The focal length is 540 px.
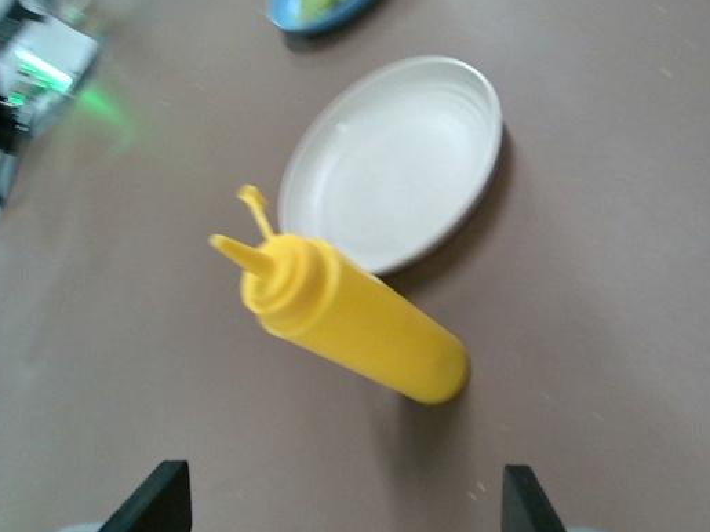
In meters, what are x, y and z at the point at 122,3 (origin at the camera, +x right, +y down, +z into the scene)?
(-0.476, -0.538, 1.131)

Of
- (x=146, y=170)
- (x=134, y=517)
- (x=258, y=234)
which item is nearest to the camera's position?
(x=134, y=517)

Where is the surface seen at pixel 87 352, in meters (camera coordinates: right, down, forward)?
(-0.293, 0.095, 0.599)

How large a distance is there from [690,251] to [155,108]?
0.729m

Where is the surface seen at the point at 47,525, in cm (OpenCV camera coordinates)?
(-28.7, 24.3, 50.4)

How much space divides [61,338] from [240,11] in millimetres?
495

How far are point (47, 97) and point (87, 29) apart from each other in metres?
0.224

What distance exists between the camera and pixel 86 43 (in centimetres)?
108.6

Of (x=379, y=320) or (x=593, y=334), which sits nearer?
(x=379, y=320)

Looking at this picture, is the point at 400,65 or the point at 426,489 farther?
the point at 400,65

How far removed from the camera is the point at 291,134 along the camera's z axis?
1.815 feet

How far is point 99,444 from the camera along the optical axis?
0.511 meters

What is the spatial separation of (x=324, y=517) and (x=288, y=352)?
130 mm

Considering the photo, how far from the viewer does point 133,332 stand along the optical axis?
0.564 meters

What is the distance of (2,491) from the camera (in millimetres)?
575

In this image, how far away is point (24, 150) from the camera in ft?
3.519

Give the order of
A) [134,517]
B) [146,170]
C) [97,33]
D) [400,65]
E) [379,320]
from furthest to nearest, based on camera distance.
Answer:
1. [97,33]
2. [146,170]
3. [400,65]
4. [379,320]
5. [134,517]

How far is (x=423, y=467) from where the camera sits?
0.311 m

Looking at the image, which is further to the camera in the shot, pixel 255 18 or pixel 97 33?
pixel 97 33

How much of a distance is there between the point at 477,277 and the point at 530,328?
5.3cm

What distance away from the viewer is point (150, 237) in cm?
62.7

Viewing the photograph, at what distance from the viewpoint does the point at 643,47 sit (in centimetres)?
34.9

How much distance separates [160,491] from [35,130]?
3.830ft
